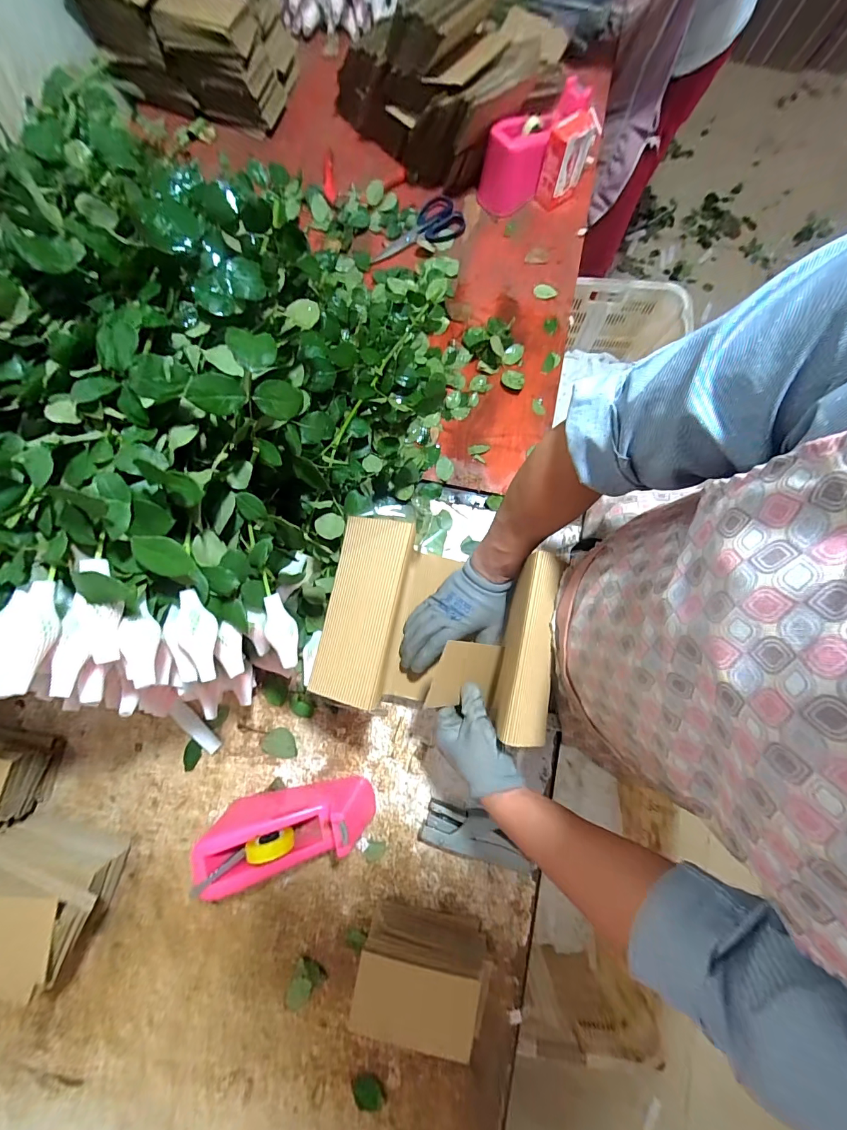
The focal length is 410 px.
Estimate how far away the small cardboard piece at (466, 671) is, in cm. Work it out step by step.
Edge pixels: (425, 707), (501, 646)
Real size parallel to the image plane ≈ 12.2 cm
Apparent size = √((501 - 425)² + (707 - 646)²) = 97 px
Distance = focal length × real size / apparent size = 410 × 12.2 / 97 = 51.6 cm
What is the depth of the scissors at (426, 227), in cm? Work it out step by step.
Edge pixels: (373, 265), (452, 199)
Real size parallel to the image plane ≈ 18.7 cm
Apparent size = √((452 - 373)² + (265 - 199)²) = 103 px
Distance = focal length × real size / apparent size = 410 × 18.7 / 103 = 74.4 cm
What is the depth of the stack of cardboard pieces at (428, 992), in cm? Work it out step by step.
Edge pixels: (437, 911), (402, 1049)
Real size parallel to the image plane ≈ 17.1 cm
Apparent size = √((437 - 402)² + (1049 - 911)²) = 142 px
Distance = focal length × real size / apparent size = 410 × 17.1 / 142 = 49.4 cm
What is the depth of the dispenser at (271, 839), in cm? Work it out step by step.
Edge pixels: (189, 863), (376, 798)
Real size parallel to the image plane ≈ 25.1 cm
Apparent size = √((376 - 189)² + (863 - 798)²) = 198 px
Distance = focal length × real size / apparent size = 410 × 25.1 / 198 = 52.0 cm
